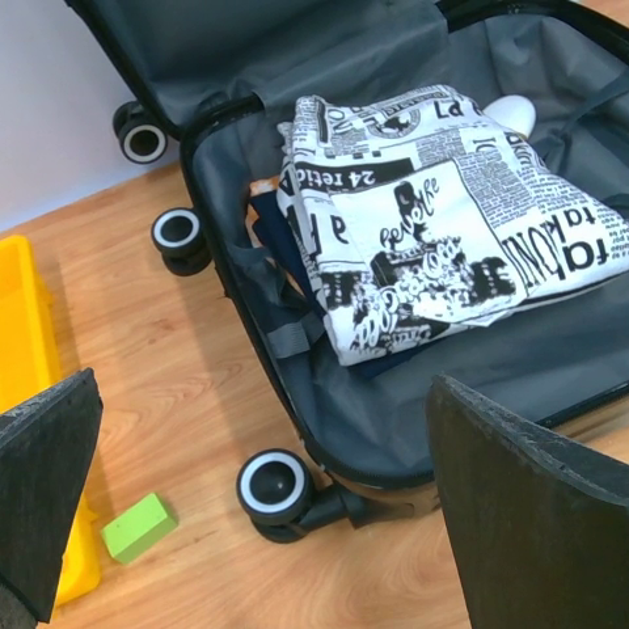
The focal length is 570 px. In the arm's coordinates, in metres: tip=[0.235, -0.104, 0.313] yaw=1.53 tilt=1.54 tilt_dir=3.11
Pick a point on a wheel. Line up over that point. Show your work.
Wheel: at (274, 477)
Where the gripper would land: (360, 605)
Gap right in the picture: about -0.048 m
Gap up in the picture: about 0.073 m
Picture right, in the arm's axes = (cos(yaw), sin(yaw)) = (cos(1.53), sin(1.53)) = (0.041, 0.999)
Picture up, in the arm's axes = (-sin(yaw), cos(yaw)) = (-0.999, 0.041)
Move = gap right * picture right + gap up * picture up = -0.048 * (0.041, 0.999) + 0.073 * (-0.999, 0.041) = (-0.075, -0.045) m
Target = tip + move = (0.235, -0.104) + (-0.075, -0.045) = (0.160, -0.149) m
Length of the move = sqrt((-0.075)^2 + (-0.045)^2) = 0.087 m
Lined up before moving (within 0.02 m)? 0.087 >= 0.02, so no
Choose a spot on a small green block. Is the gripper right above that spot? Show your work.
Small green block: at (147, 523)
Where the gripper would land: (360, 605)
Gap right in the picture: about -0.151 m
Gap up in the picture: about 0.055 m
Picture right, in the arm's axes = (cos(yaw), sin(yaw)) = (cos(1.53), sin(1.53)) = (0.041, 0.999)
Picture up, in the arm's axes = (-sin(yaw), cos(yaw)) = (-0.999, 0.041)
Move = gap right * picture right + gap up * picture up = -0.151 * (0.041, 0.999) + 0.055 * (-0.999, 0.041) = (-0.061, -0.149) m
Target = tip + move = (0.235, -0.104) + (-0.061, -0.149) = (0.174, -0.253) m
Length of the move = sqrt((-0.061)^2 + (-0.149)^2) = 0.161 m
Lined up (within 0.02 m)? 0.161 >= 0.02, so no
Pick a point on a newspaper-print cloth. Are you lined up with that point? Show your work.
Newspaper-print cloth: at (451, 239)
Where the gripper would land: (360, 605)
Gap right in the picture: about 0.098 m
Gap up in the picture: about 0.229 m
Picture right, in the arm's axes = (cos(yaw), sin(yaw)) = (cos(1.53), sin(1.53)) = (0.041, 0.999)
Picture up, in the arm's axes = (-sin(yaw), cos(yaw)) = (-0.999, 0.041)
Move = gap right * picture right + gap up * picture up = 0.098 * (0.041, 0.999) + 0.229 * (-0.999, 0.041) = (-0.225, 0.107) m
Target = tip + move = (0.235, -0.104) + (-0.225, 0.107) = (0.010, 0.003) m
Length of the move = sqrt((-0.225)^2 + 0.107^2) = 0.249 m
Lined up (within 0.02 m)? 0.249 >= 0.02, so no
